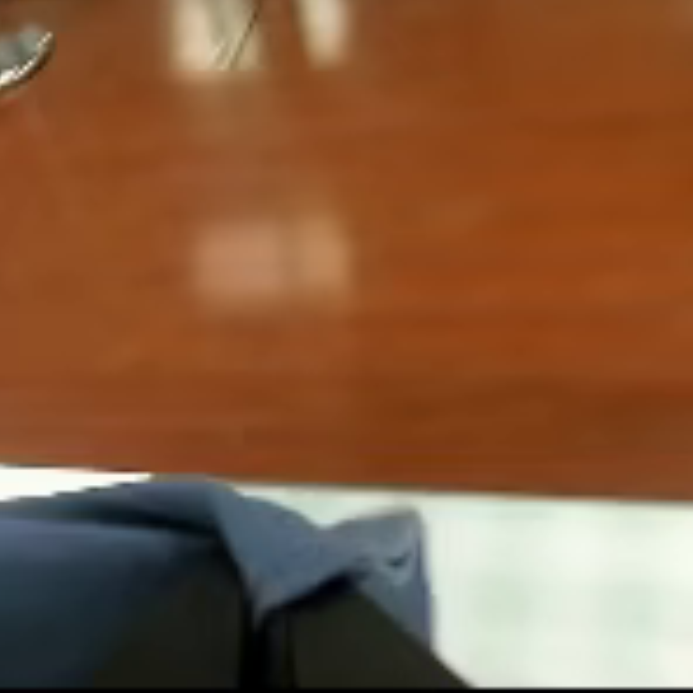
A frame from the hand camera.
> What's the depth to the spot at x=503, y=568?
73.4 centimetres
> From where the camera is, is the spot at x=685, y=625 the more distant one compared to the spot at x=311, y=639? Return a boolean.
true
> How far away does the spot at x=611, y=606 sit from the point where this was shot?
70.7 centimetres
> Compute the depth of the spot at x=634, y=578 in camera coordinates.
71.5 centimetres
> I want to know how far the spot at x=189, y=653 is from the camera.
13.8 centimetres
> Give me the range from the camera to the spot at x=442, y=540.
75.5 centimetres
